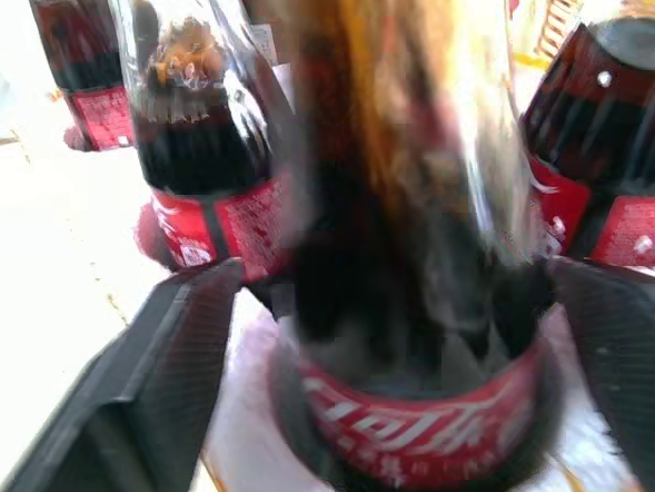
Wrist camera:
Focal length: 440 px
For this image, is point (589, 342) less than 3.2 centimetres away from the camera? no
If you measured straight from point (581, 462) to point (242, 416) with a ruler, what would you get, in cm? That's roughly 6.7 centimetres.
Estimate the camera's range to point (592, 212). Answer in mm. Its depth is about 109 millimetres.
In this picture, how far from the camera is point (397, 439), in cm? About 7.7 centimetres from the camera.
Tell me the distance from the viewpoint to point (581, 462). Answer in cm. It's roughly 8.0 centimetres from the lens.
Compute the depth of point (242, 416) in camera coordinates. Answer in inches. Roughly 3.7 inches.
